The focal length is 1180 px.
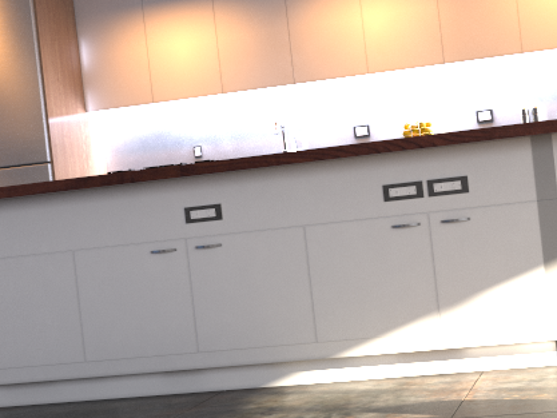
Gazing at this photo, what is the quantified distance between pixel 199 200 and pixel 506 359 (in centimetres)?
143

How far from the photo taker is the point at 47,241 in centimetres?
517

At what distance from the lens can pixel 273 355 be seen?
490cm

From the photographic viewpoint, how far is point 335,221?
4814 mm

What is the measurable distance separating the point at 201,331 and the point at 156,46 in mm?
3311

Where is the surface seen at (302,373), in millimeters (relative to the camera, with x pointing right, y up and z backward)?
(102, -686, -4929)

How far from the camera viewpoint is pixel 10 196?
5.09 metres

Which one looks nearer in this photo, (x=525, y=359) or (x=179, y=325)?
(x=525, y=359)

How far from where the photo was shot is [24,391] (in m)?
5.29

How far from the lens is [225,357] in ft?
16.3

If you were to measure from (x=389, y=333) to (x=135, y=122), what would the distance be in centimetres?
385

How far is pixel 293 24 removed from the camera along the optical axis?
7592 mm

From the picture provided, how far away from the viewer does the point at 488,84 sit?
749 cm

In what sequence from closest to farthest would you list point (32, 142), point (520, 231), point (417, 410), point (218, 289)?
point (417, 410) < point (520, 231) < point (218, 289) < point (32, 142)

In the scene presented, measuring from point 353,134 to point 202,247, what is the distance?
2966 millimetres

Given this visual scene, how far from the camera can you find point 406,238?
4.73m

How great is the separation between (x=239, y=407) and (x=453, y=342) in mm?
894

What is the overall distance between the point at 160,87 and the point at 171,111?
0.91 ft

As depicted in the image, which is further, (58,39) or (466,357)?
(58,39)

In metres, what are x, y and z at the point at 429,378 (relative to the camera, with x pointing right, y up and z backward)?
(0.60, -0.68, -4.68)

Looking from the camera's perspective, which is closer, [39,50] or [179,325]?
[179,325]

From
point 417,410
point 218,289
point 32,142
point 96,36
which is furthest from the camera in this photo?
point 96,36

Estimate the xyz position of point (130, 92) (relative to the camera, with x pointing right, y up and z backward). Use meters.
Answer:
(-0.98, 0.77, -7.91)
